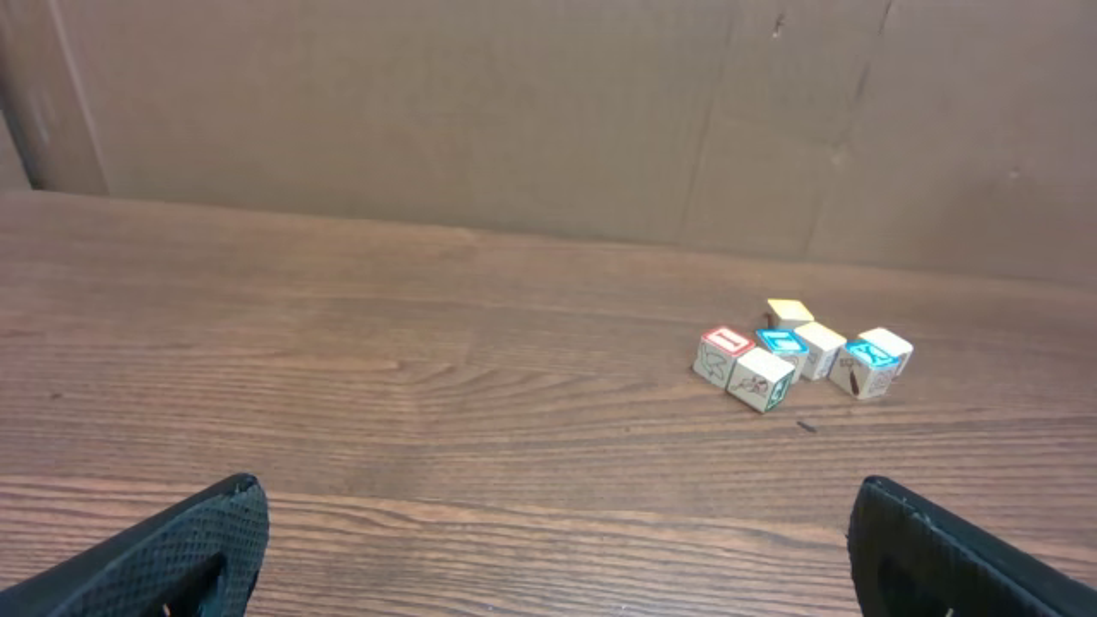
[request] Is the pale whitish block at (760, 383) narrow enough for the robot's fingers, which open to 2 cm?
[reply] No.
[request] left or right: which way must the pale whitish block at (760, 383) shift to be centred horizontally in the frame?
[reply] Left.
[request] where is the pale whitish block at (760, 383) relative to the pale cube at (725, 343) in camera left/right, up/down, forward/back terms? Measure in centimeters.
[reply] Right: 1.5 cm / down: 2.5 cm / back: 2.6 cm.
